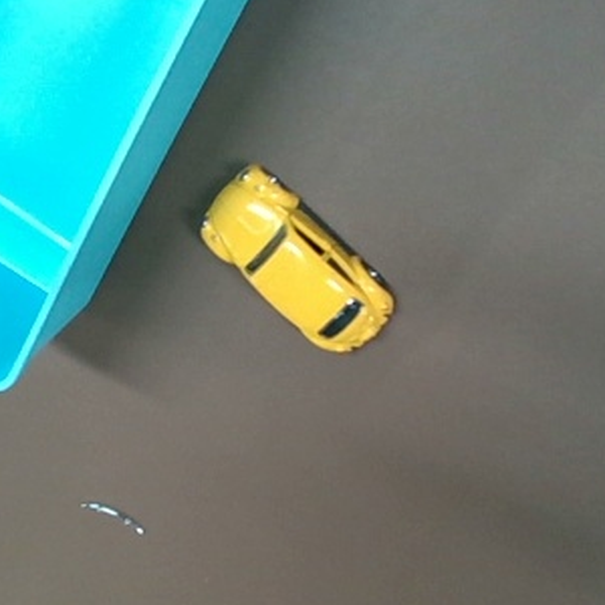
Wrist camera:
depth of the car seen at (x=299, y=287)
38.3 cm.
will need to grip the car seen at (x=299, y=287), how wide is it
4.5 cm.
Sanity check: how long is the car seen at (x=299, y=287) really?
10.6 cm.
